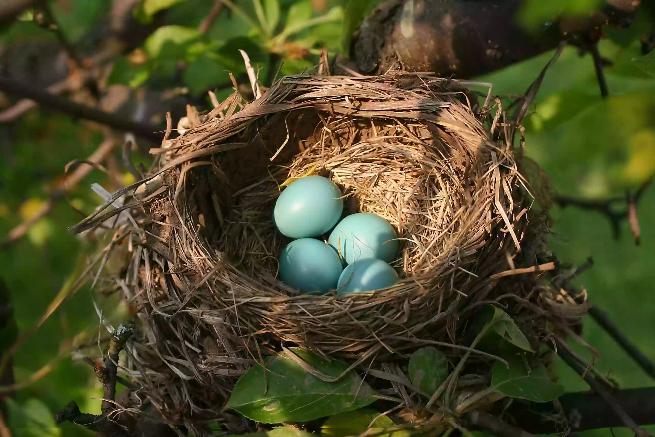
Checking: how far is the green leaf at <297, 391> from my camera right now? Answer in a sentence. The distance between the lens and the green leaf at <297, 391> is 24 centimeters.
How do the blue egg at <308, 208> and the twig at <113, 366> compare, which is closer to the camera? Answer in a sentence. Comparing the blue egg at <308, 208> and the twig at <113, 366>, the smaller distance from the camera belongs to the twig.
